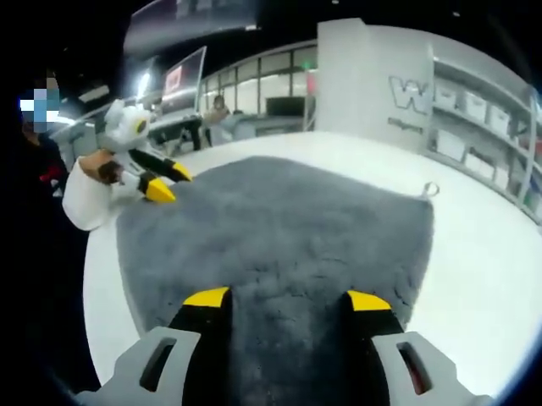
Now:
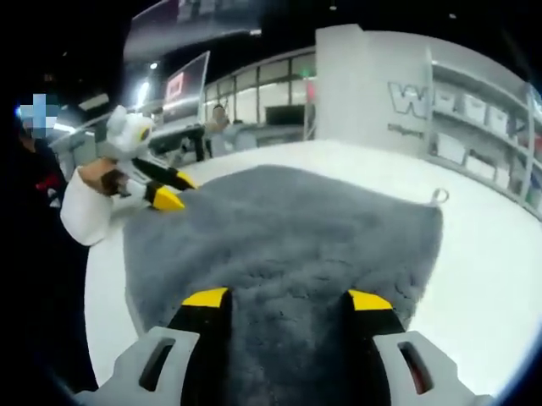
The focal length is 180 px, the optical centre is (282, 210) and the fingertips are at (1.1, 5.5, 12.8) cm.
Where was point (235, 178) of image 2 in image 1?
[229, 169]
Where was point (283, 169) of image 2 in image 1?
[276, 160]
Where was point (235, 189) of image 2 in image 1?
[229, 180]
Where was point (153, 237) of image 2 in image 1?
[146, 229]
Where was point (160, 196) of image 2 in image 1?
[153, 188]
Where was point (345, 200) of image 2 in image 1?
[336, 191]
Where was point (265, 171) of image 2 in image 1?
[258, 162]
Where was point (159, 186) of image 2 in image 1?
[152, 178]
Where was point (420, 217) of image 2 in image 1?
[412, 211]
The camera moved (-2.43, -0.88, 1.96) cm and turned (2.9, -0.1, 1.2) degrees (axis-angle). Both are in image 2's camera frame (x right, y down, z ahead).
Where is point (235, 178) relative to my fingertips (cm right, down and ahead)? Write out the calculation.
In image 1: (229, 169)
Lens distortion: small
Corrected for the turn = (229, 169) rotated by (-2.9, 0.1, -1.2) degrees = (229, 180)
Disparity in x = 229 - 235 = -6 px, too small to triangulate
Depth by eye ≈ 31.6 cm
Right of the camera ≈ -8.6 cm
Down from the camera ≈ -5.8 cm
Offset = (right, down, depth) - fingertips = (-8.6, -5.8, 31.6) - (1.1, 5.5, 12.8) = (-9.7, -11.3, 18.8) cm
Would the fingertips close on that exact spot? no
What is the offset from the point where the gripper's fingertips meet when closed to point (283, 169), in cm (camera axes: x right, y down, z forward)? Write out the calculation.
In image 1: (276, 160)
Lens distortion: small
Corrected for the turn = (276, 160) rotated by (-2.9, 0.1, -1.2) degrees = (275, 170)
Disparity in x = 275 - 283 = -8 px, too small to triangulate
Depth by eye ≈ 35.3 cm
Right of the camera ≈ 0.1 cm
Down from the camera ≈ -8.3 cm
Offset = (right, down, depth) - fingertips = (0.1, -8.3, 35.3) - (1.1, 5.5, 12.8) = (-1.0, -13.8, 22.5) cm
Would the fingertips close on that exact spot? no
